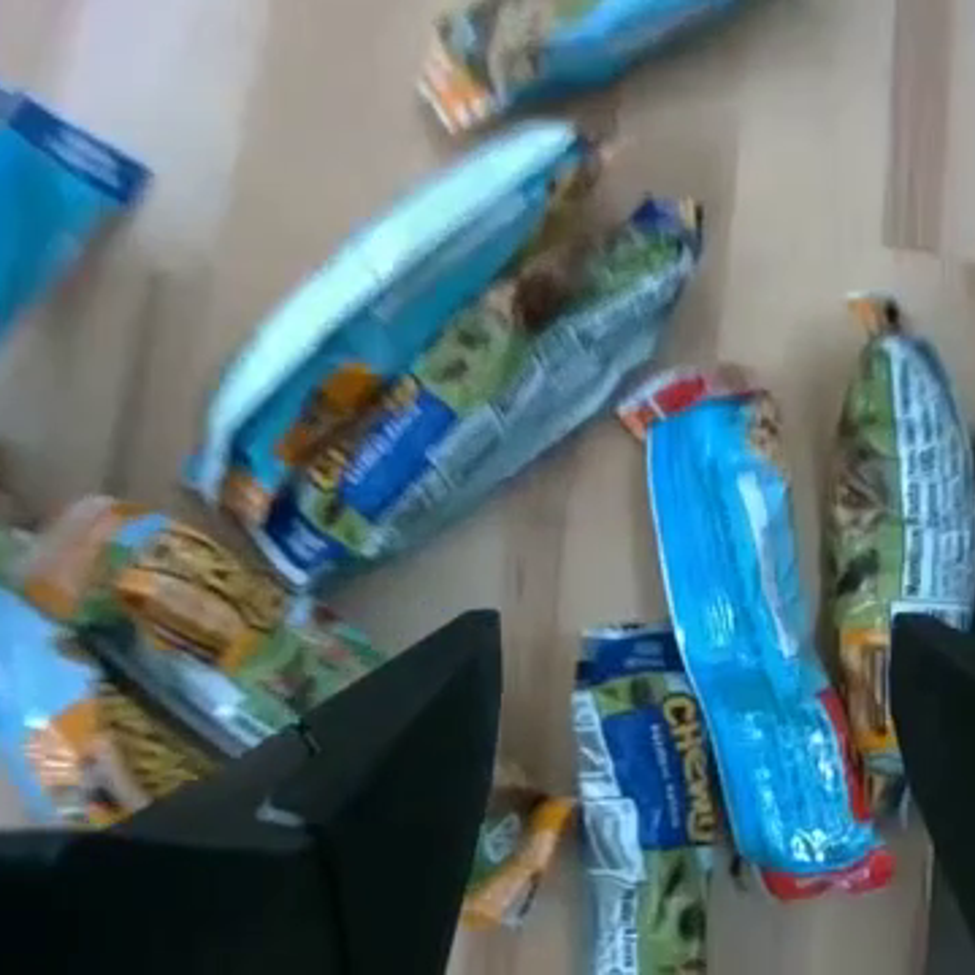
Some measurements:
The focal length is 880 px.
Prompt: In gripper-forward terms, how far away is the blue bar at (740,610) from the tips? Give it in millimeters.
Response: Roughly 82 mm.

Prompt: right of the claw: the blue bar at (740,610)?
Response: Yep.

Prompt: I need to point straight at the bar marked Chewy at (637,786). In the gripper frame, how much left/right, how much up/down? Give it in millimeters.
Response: 6 mm to the left and 70 mm down.

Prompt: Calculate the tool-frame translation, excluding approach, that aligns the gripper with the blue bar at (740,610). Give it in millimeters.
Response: 18 mm to the right and 37 mm down.

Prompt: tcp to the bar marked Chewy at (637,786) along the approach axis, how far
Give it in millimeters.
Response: Roughly 62 mm.

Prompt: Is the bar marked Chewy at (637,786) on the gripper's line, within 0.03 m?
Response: Nope.

